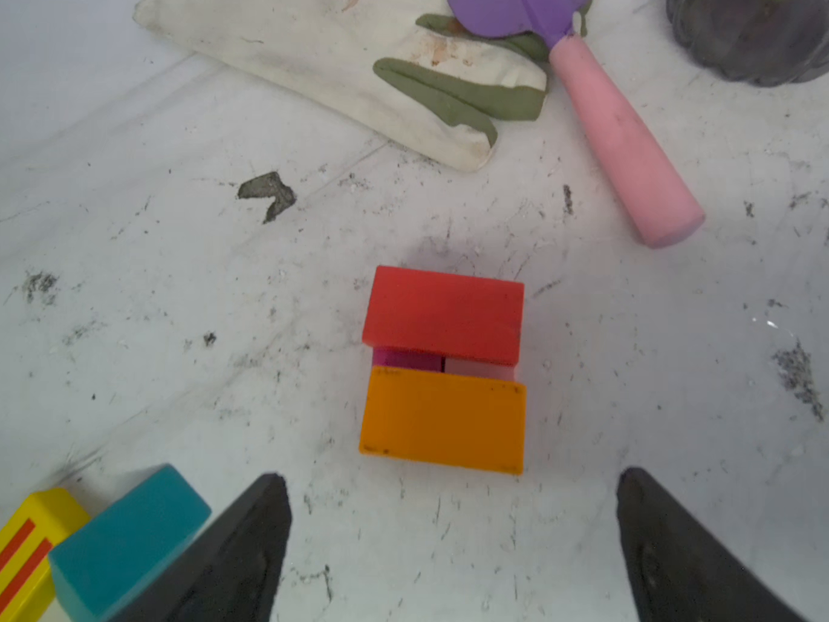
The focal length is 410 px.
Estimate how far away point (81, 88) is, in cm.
24.8
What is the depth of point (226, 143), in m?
0.227
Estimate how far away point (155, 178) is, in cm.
22.3
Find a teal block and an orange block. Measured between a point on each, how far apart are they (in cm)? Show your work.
Teal block: pixel (106, 563), depth ≈ 14.7 cm
Orange block: pixel (437, 417), depth ≈ 14.7 cm
Offset in the image plane ≈ 12.9 cm
Depth offset = 14.7 − 14.7 = 0.0 cm
Distance = √(offset in the image plane² + depth offset²) = √(12.9² + 0.0²) = 12.9 cm
